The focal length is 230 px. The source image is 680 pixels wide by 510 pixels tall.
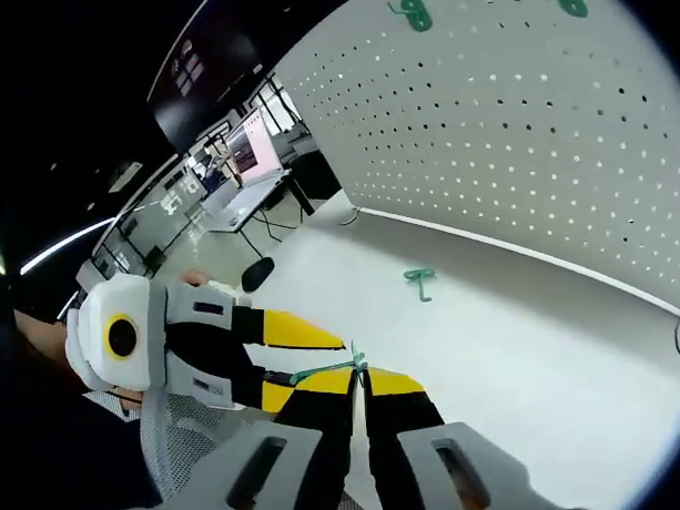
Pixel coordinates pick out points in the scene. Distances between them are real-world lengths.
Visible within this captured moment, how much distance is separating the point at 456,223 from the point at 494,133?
16.8cm

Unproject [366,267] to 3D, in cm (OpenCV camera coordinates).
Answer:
(4.4, 2.1, 39.0)

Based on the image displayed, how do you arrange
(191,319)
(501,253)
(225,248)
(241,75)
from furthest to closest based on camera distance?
(225,248)
(241,75)
(501,253)
(191,319)

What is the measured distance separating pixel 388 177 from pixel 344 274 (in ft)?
0.596

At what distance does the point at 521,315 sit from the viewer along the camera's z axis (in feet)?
0.659

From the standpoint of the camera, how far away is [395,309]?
302 millimetres

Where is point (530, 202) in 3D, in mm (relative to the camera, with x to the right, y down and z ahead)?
(215, -61, 197)

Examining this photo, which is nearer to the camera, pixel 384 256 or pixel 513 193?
pixel 513 193

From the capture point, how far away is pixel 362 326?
12.18 inches

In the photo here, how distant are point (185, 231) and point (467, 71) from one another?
6.056 m

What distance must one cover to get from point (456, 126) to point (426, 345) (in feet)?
0.831

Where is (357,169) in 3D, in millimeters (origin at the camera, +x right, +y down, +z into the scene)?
(32, -161, 417)

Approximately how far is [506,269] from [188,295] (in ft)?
1.122

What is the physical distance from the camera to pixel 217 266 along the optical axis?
3022mm

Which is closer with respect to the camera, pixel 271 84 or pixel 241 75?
pixel 241 75

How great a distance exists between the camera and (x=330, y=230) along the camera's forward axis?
1.761 ft

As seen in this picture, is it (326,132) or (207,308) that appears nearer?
(207,308)

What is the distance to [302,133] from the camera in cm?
271.6

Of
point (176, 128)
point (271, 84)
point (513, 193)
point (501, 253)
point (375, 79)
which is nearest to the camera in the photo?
point (513, 193)

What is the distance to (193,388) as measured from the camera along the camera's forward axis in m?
0.116

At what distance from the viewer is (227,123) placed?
4296mm

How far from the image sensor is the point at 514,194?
0.210 metres

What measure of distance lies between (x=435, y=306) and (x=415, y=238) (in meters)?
0.140
